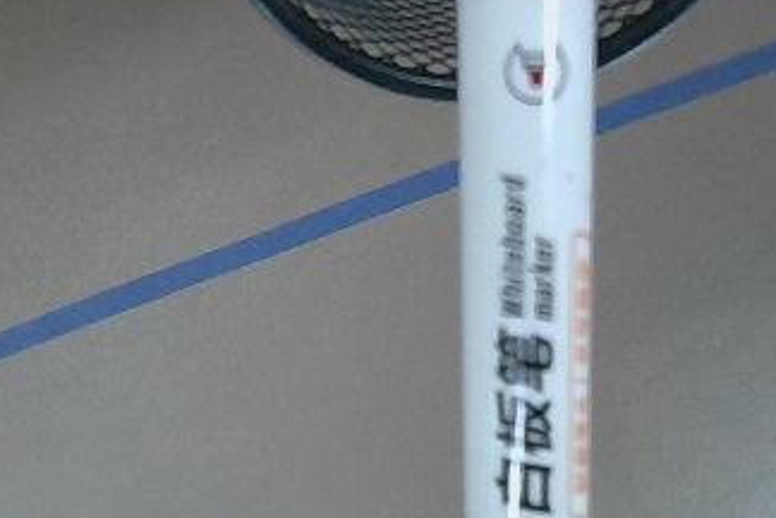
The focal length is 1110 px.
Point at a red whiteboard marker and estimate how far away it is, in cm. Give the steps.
Pixel: (528, 377)
Edges: (463, 395), (590, 395)
Span in the image = 590 - 463 = 127 px
Actual span ~ 1.4 cm
Distance = focal length * actual span / span in the image = 1110 * 1.4 / 127 = 12.2 cm
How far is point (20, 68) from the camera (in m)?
0.288
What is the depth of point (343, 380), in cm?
40.5
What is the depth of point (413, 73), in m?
0.193
